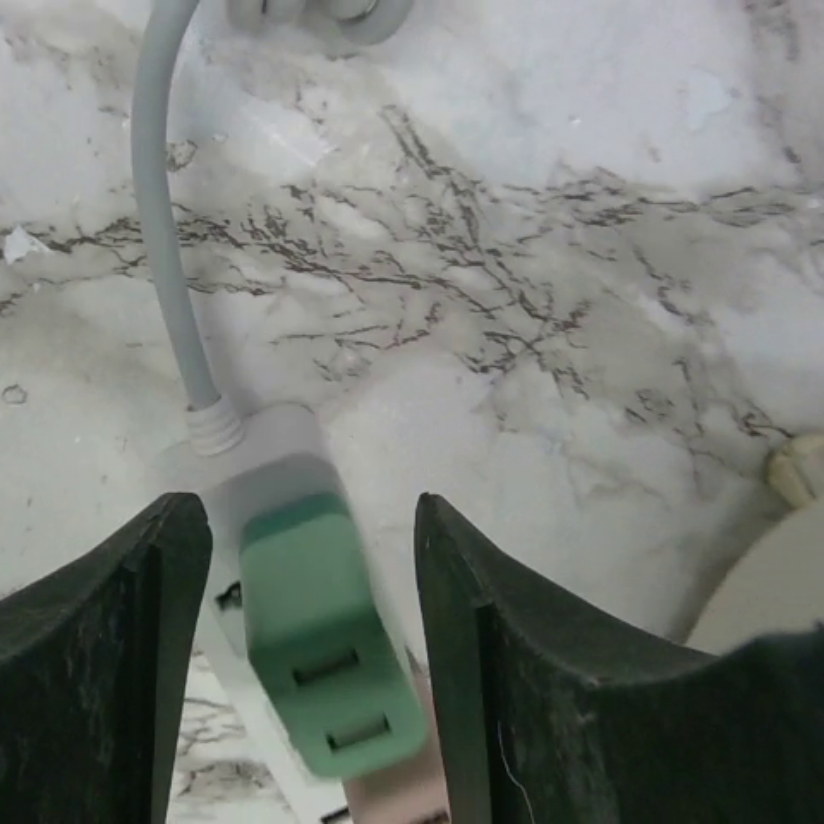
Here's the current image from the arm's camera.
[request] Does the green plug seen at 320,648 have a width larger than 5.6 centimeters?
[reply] no
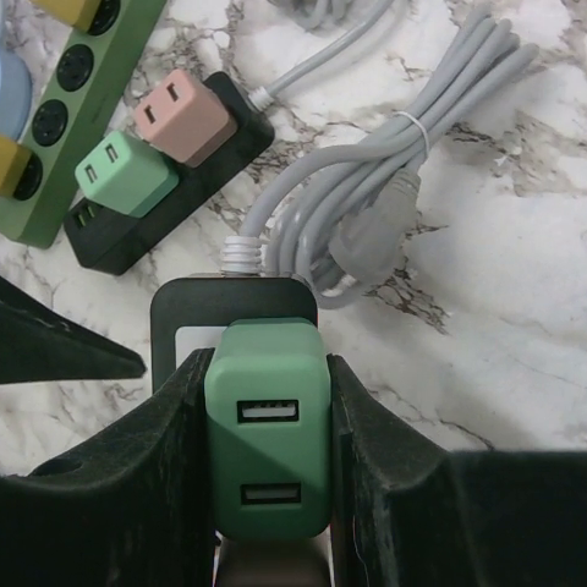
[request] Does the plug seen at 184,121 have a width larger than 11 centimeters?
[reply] no
